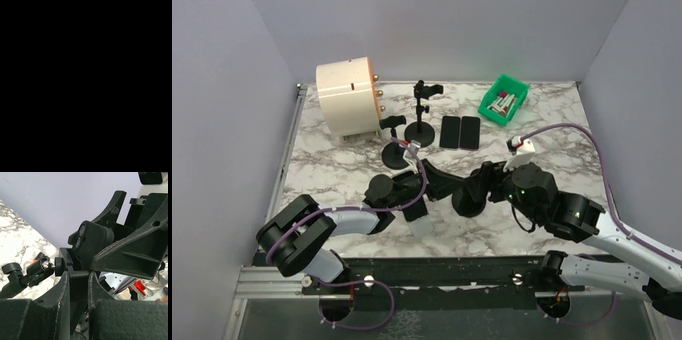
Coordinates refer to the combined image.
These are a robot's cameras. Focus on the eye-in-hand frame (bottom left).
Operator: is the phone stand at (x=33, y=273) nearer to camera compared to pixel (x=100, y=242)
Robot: No
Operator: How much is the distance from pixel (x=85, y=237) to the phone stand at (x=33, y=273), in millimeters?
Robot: 94 millimeters
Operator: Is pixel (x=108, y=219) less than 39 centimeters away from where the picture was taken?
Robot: Yes
